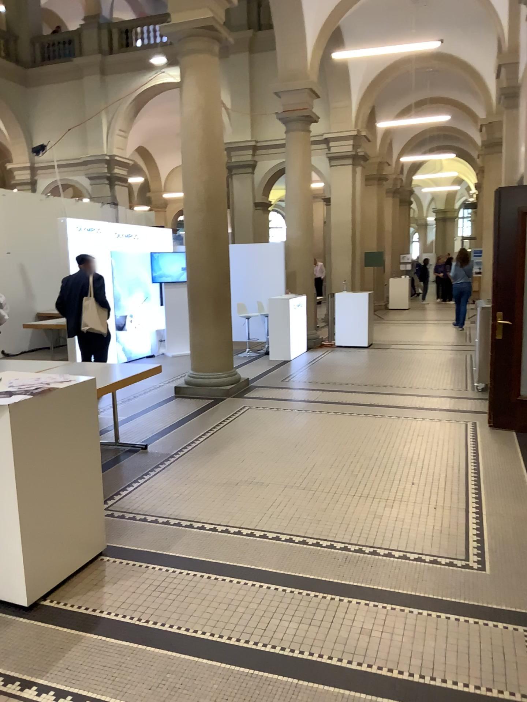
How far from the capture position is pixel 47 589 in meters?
2.85

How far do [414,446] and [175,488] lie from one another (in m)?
1.98

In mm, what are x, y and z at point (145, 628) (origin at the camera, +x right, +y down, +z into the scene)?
(-521, 1221, 2555)

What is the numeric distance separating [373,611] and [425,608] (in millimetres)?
238

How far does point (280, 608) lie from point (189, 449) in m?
2.39

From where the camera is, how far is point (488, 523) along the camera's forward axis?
3.47m

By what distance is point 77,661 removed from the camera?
2.37 metres

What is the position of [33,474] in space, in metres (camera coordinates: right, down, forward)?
(-1.06, 0.58, 2.69)

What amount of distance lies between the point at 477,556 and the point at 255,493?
151cm

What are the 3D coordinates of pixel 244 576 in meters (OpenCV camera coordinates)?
(-0.10, 1.15, 2.97)

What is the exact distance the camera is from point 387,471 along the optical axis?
4320 mm

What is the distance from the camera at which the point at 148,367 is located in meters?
4.85

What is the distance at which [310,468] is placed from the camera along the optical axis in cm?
444

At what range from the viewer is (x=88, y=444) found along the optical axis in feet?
10.1

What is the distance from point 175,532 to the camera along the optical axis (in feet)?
11.4

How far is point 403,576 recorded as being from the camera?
2938 millimetres

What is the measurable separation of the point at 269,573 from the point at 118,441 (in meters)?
2.37
